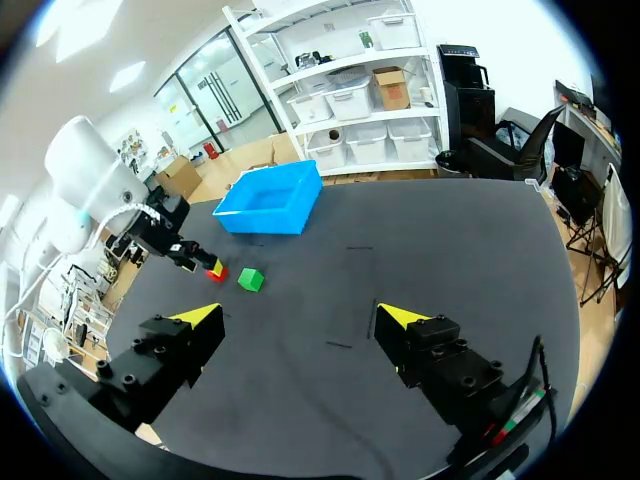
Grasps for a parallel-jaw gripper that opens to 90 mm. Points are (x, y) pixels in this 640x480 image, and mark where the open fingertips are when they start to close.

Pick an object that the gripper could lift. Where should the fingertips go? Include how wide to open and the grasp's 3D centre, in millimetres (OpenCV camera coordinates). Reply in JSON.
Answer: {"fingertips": [[247, 296], [264, 270]], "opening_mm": 58, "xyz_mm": [-93, 88, 363]}

